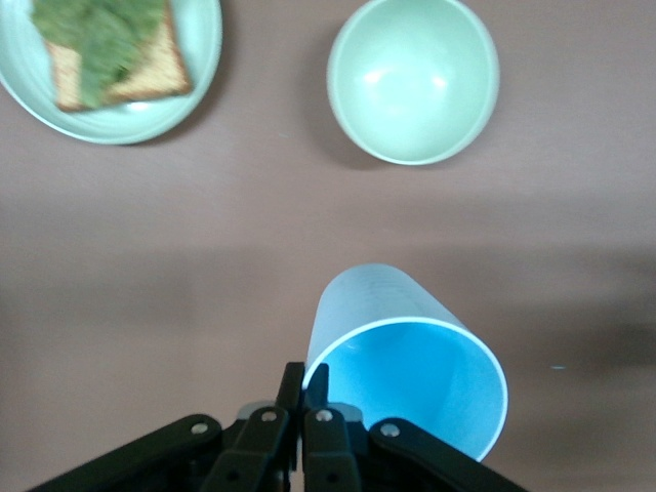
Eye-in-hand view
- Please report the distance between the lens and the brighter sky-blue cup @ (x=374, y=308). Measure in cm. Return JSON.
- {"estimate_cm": 14}
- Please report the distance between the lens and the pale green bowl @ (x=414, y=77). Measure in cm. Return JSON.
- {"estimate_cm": 36}
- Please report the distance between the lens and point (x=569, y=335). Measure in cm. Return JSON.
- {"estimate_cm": 43}
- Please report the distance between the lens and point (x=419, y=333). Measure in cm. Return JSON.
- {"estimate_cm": 21}
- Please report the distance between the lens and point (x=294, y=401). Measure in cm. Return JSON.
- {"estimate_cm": 13}
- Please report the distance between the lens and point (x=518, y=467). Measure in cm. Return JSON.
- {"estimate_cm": 45}
